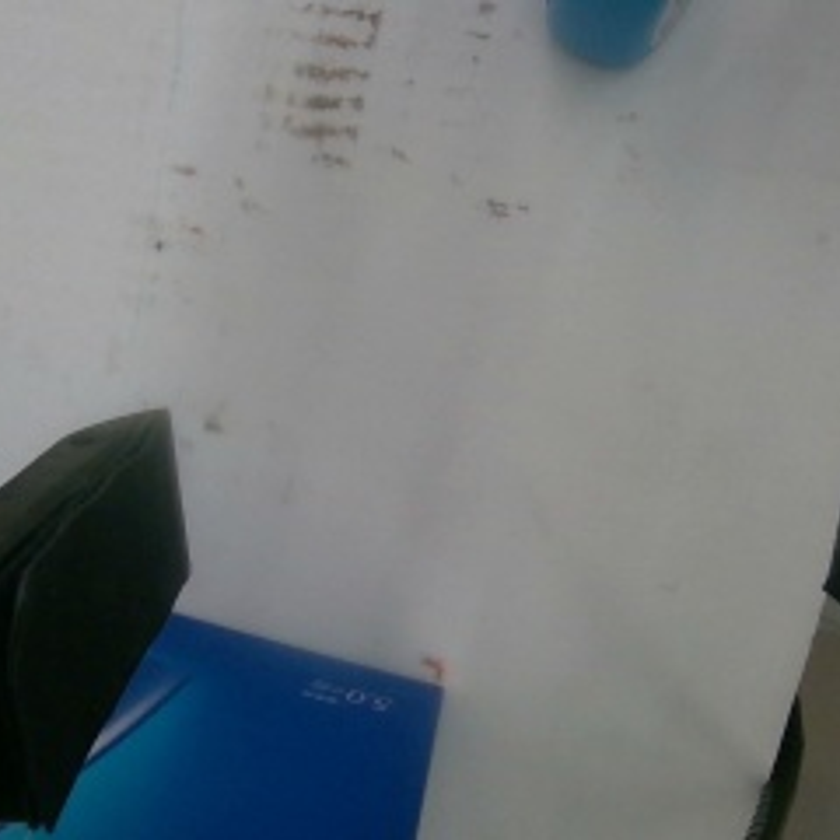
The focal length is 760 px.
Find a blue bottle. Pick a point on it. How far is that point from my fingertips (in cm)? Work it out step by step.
Where the fingertips would meet: pixel (504, 464), depth ≈ 11.2 cm
Blue bottle: pixel (628, 40), depth ≈ 26.6 cm
Ahead = object depth - fingertip depth = 26.6 - 11.2 = 15.4 cm
Right of the fingertips ≈ 5.9 cm
Down from the fingertips ≈ -14.0 cm
Straight-line distance = sqrt(ahead^2 + right^2 + down^2) = sqrt(15.4^2 + 5.9^2 + (-14.0)^2) = 21.6 cm
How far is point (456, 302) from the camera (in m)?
0.299
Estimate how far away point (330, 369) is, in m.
0.306
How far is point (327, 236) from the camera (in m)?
0.301
